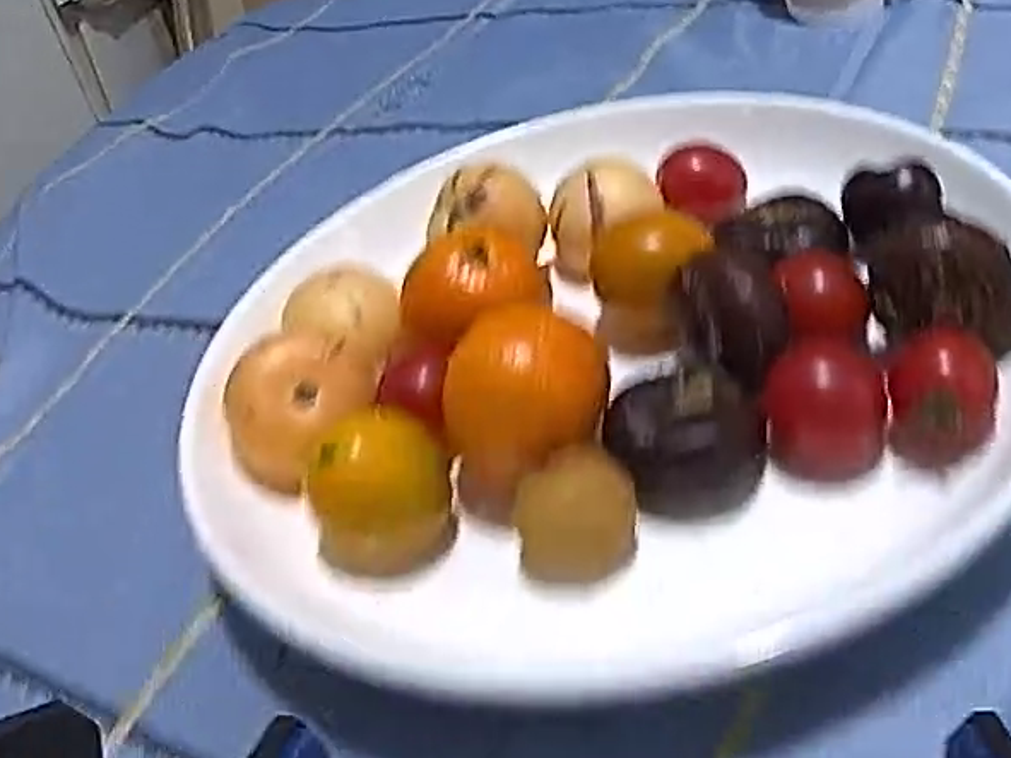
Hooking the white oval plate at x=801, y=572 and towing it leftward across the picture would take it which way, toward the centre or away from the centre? toward the centre
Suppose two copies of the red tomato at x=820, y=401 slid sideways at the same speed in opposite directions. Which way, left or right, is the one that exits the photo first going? right
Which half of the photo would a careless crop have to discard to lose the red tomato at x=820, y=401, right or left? right
